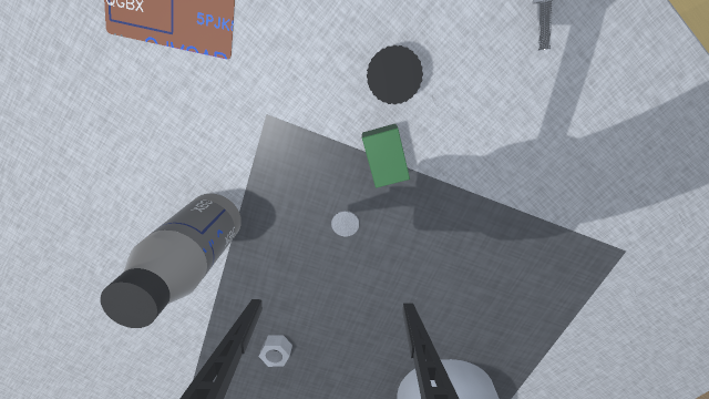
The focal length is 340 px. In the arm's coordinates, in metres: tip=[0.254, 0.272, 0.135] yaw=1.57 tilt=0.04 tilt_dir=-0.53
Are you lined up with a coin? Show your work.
Coin: at (345, 223)
Spot straight below the gripper: (344, 215)
Gap right in the picture ≈ 0.001 m
Gap up in the picture ≈ -0.006 m
Picture right, in the arm's axes = (cos(yaw), sin(yaw)) = (cos(1.57), sin(1.57)) = (0.001, 1.000)
Picture up, in the arm's axes = (-sin(yaw), cos(yaw)) = (-1.000, 0.001)
Move = gap right × picture right + gap up × picture up = 0.001 × (0.001, 1.000) + (-0.006) × (-1.000, 0.001) = (0.006, 0.001) m
New position = tip + move = (0.254, 0.272) + (0.006, 0.001) = (0.260, 0.273) m
Distance to move = √(0.006² + 0.001²) = 0.006 m
Lined up (within 0.02 m)? 0.006 < 0.02, so yes
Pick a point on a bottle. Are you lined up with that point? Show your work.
Bottle: at (171, 261)
Spot straight below the gripper: (344, 215)
Gap right in the picture ≈ -0.096 m
Gap up in the picture ≈ 0.007 m (measured parallel to the ground, though from here the point appears below the landing spot)
Picture right, in the arm's axes = (cos(yaw), sin(yaw)) = (cos(1.57), sin(1.57)) = (0.001, 1.000)
Picture up, in the arm's axes = (-sin(yaw), cos(yaw)) = (-1.000, 0.001)
Move = gap right × picture right + gap up × picture up = -0.096 × (0.001, 1.000) + 0.007 × (-1.000, 0.001) = (-0.007, -0.096) m
New position = tip + move = (0.254, 0.272) + (-0.007, -0.096) = (0.247, 0.176) m
Distance to move = √((-0.007)² + (-0.096)²) = 0.096 m
Lined up (within 0.02 m)? 0.096 ≥ 0.02, so no
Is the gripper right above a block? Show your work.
Block: at (386, 155)
Spot straight below the gripper: (344, 215)
Gap right in the picture ≈ 0.030 m
Gap up in the picture ≈ 0.056 m
Picture right, in the arm's axes = (cos(yaw), sin(yaw)) = (cos(1.57), sin(1.57)) = (0.001, 1.000)
Picture up, in the arm's axes = (-sin(yaw), cos(yaw)) = (-1.000, 0.001)
Move = gap right × picture right + gap up × picture up = 0.030 × (0.001, 1.000) + 0.056 × (-1.000, 0.001) = (-0.056, 0.030) m
New position = tip + move = (0.254, 0.272) + (-0.056, 0.030) = (0.198, 0.302) m
Distance to move = √((-0.056)² + 0.030²) = 0.064 m
Lined up (within 0.02 m)? 0.064 ≥ 0.02, so no
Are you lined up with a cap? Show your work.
Cap: at (394, 74)
Spot straight below the gripper: (344, 215)
Gap right in the picture ≈ 0.032 m
Gap up in the picture ≈ 0.110 m
Picture right, in the arm's axes = (cos(yaw), sin(yaw)) = (cos(1.57), sin(1.57)) = (0.001, 1.000)
Picture up, in the arm's axes = (-sin(yaw), cos(yaw)) = (-1.000, 0.001)
Move = gap right × picture right + gap up × picture up = 0.032 × (0.001, 1.000) + 0.110 × (-1.000, 0.001) = (-0.110, 0.032) m
New position = tip + move = (0.254, 0.272) + (-0.110, 0.032) = (0.144, 0.304) m
Distance to move = √((-0.110)² + 0.032²) = 0.115 m
Lined up (within 0.02 m)? 0.115 ≥ 0.02, so no
